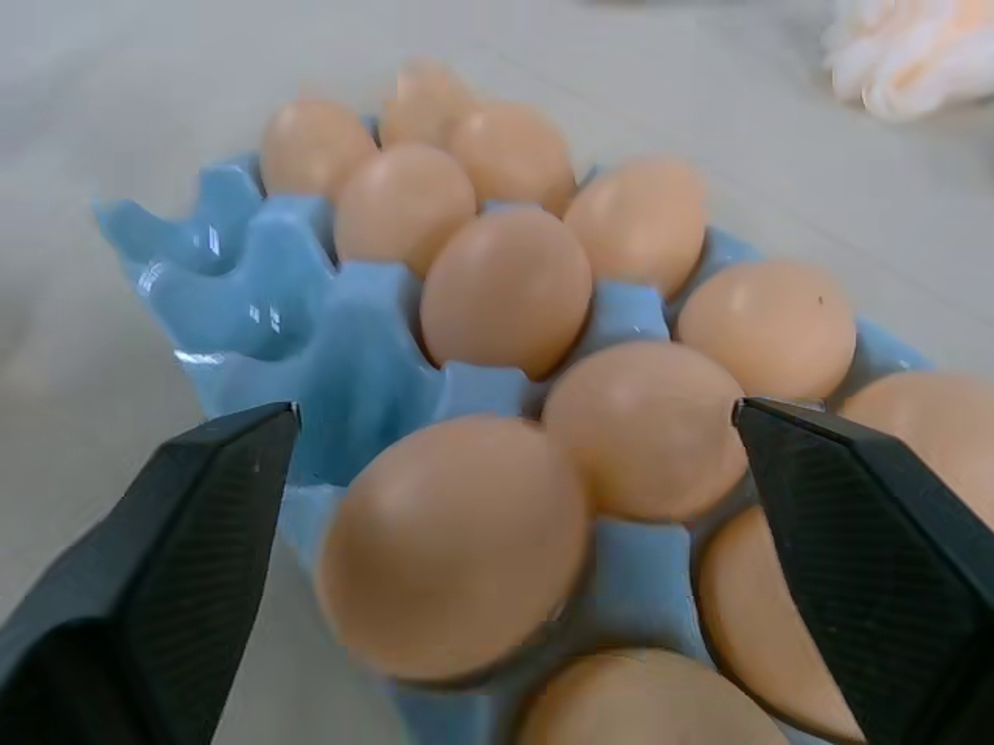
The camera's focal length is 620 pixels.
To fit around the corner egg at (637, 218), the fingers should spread 3.8 centimetres.
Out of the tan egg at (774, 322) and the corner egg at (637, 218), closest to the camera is the tan egg.
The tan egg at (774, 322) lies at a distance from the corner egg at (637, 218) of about 5.0 centimetres.
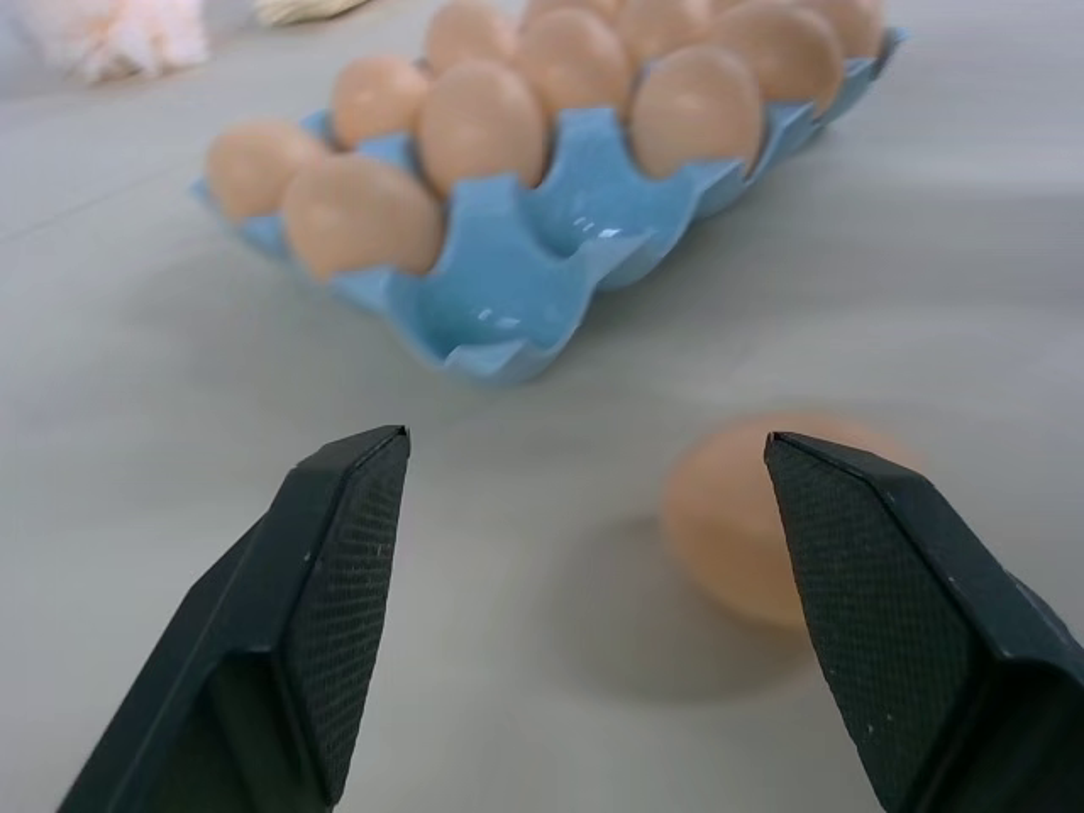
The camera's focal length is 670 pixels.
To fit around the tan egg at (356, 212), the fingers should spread 4.3 centimetres.
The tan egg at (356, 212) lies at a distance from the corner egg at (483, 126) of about 4.8 centimetres.
